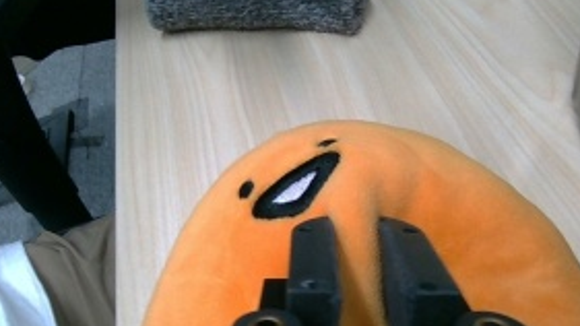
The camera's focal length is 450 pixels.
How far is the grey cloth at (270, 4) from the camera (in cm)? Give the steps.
Real size ≈ 15.1 cm
Endpoints: (147, 4), (368, 4)
Size in pixels = 368 − 147 = 221 px
Depth = focal length × real size / size in pixels = 450 × 15.1 / 221 = 30.7 cm
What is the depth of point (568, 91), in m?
0.226
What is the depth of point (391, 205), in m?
0.126
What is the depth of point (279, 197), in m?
0.131
